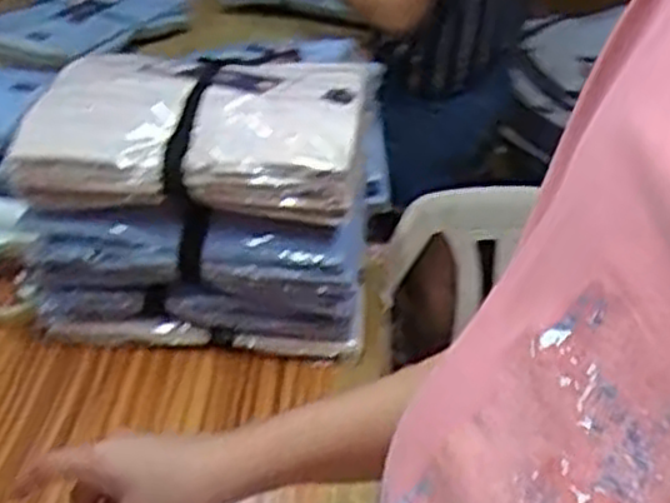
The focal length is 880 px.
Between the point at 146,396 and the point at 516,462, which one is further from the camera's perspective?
the point at 146,396

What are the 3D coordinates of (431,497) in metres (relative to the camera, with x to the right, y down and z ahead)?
(0.031, 0.078, 0.279)

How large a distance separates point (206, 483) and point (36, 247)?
298 millimetres

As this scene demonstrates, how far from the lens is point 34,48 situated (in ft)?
4.109

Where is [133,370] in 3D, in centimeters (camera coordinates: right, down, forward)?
(-16.4, 9.7, 71.4)

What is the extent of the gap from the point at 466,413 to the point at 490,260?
96.6cm

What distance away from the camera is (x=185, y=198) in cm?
67.6

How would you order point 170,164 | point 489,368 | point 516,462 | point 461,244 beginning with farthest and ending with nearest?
point 461,244, point 170,164, point 489,368, point 516,462

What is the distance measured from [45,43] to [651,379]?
3.944ft

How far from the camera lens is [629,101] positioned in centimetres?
27.0

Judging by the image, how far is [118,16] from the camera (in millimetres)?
1354

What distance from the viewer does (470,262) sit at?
1.226m

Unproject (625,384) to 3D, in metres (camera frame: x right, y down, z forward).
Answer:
(0.073, 0.034, 0.219)

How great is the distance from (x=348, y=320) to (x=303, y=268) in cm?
6.5

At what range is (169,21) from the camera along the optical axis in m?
1.420

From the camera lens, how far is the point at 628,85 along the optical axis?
0.279 m

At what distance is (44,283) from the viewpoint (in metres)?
0.712

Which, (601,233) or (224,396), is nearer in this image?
(601,233)

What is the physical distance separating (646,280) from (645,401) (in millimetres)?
33

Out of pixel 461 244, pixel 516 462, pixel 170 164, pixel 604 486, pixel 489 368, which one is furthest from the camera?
pixel 461 244

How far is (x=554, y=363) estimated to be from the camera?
0.250 m

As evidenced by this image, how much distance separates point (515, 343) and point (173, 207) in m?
0.440

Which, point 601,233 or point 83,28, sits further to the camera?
point 83,28
